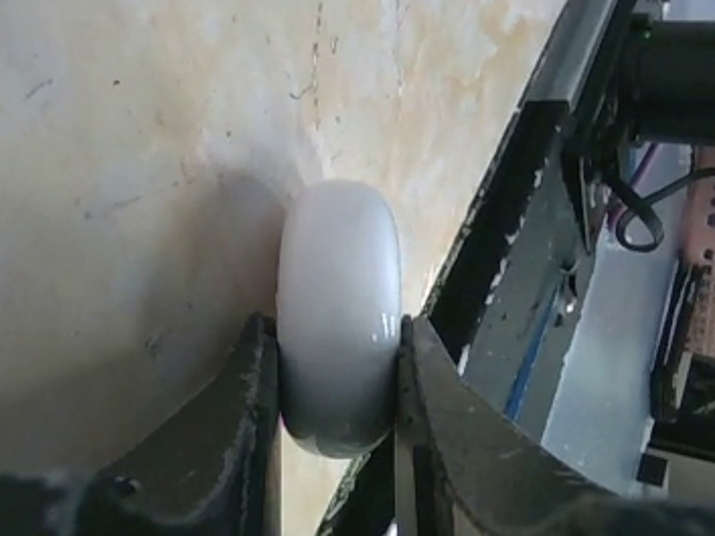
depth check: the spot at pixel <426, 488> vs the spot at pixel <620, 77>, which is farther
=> spot at pixel <620, 77>
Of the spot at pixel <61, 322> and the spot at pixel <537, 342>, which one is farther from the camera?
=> spot at pixel <537, 342>
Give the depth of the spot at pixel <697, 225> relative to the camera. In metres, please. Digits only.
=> 0.808
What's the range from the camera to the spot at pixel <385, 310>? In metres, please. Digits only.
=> 0.125
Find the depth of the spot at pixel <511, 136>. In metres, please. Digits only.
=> 0.335
